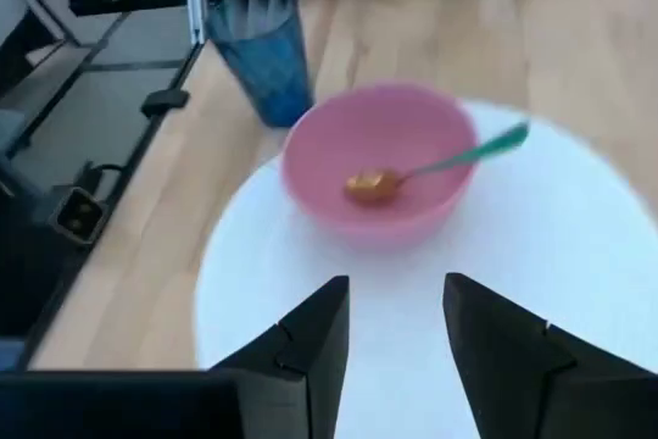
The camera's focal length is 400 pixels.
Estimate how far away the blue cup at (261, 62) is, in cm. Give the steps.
True span ≈ 7.2 cm
Edge pixels: (230, 67), (304, 56)
Apparent span = √((304 - 230)² + (67 - 56)²) = 75 px
Depth = focal length × true span / apparent span = 400 × 7.2 / 75 = 38.4 cm
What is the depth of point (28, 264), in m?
0.628
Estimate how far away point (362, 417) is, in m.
0.263
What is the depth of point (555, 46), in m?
0.437
